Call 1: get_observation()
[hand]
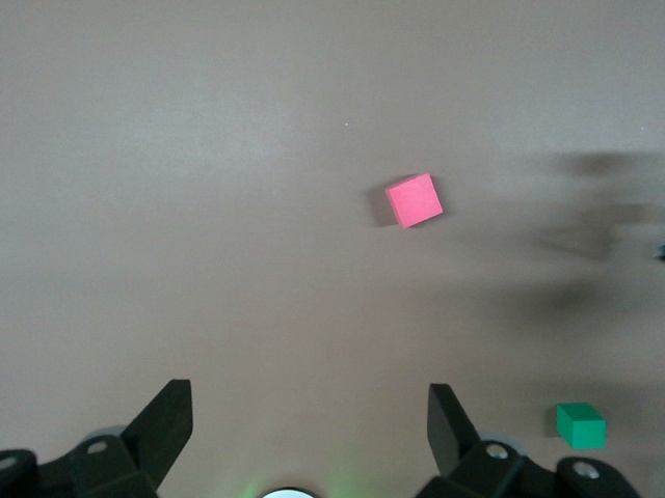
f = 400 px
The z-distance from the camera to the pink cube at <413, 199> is 22.1 inches.
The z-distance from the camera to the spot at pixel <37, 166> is 24.3 inches.
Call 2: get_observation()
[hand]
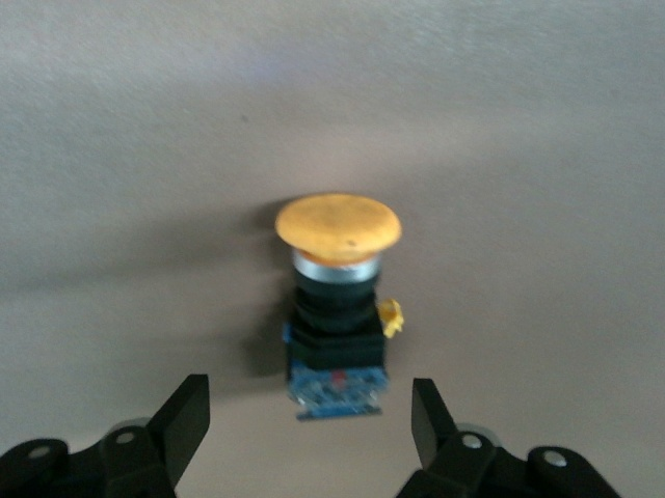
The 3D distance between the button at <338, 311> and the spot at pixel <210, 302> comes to 2.1 inches.
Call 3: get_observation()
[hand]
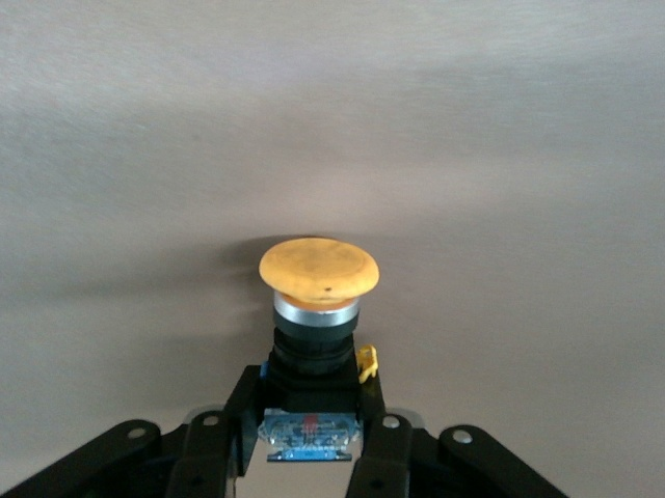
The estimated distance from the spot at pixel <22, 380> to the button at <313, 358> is 4.7 inches.
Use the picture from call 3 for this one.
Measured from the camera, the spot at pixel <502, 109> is 5.5 inches away.
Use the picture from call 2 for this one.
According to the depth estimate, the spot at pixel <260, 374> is 6.5 inches from the camera.
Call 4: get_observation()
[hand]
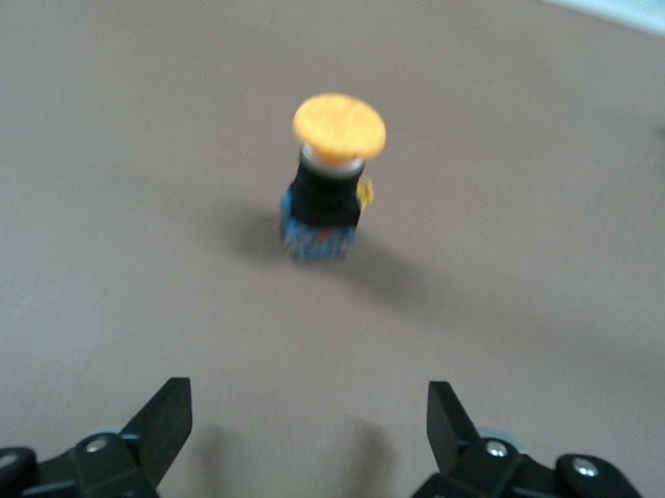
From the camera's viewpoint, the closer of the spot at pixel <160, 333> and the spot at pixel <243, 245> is the spot at pixel <160, 333>.
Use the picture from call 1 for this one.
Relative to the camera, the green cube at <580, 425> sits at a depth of 24.2 inches.
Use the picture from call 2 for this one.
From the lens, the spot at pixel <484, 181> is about 5.6 inches away.
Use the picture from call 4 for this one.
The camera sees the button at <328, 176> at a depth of 6.8 inches.
